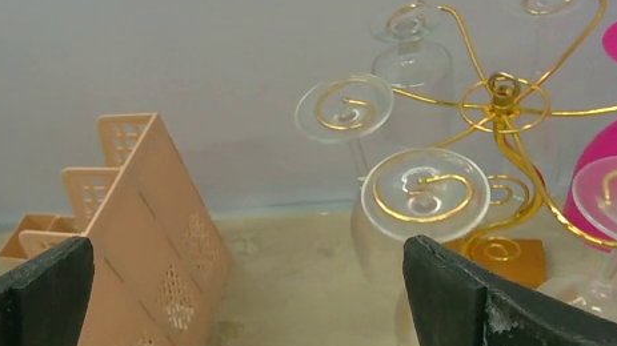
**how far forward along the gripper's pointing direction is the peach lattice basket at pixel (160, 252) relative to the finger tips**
About 21.9 centimeters, forward only.

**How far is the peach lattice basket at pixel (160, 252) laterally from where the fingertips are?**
That's 9.5 centimeters left.

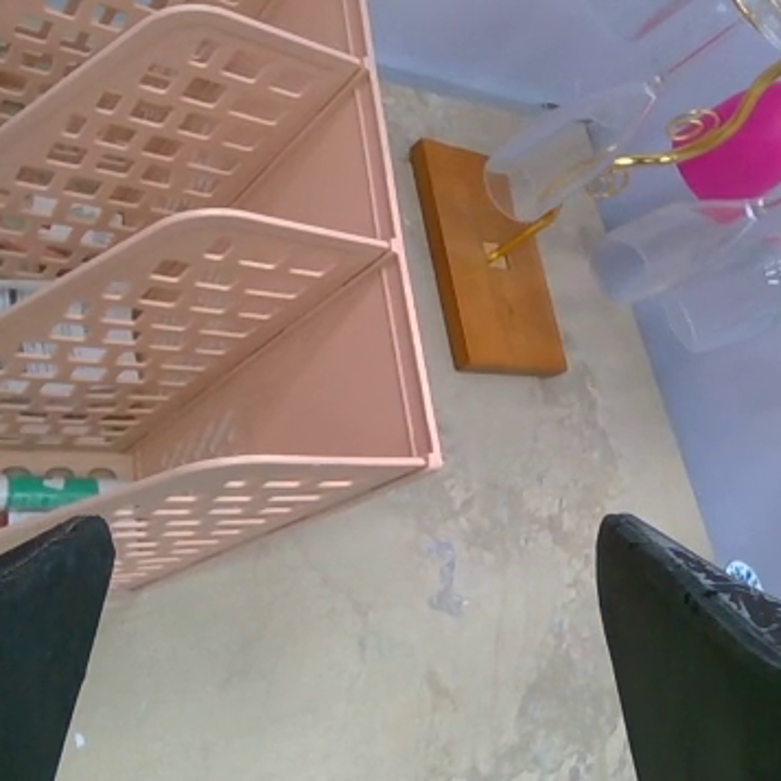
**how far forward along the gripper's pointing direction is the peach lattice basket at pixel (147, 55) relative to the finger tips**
About 21.6 centimeters, forward only.

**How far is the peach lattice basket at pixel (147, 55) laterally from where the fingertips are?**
That's 8.1 centimeters left.

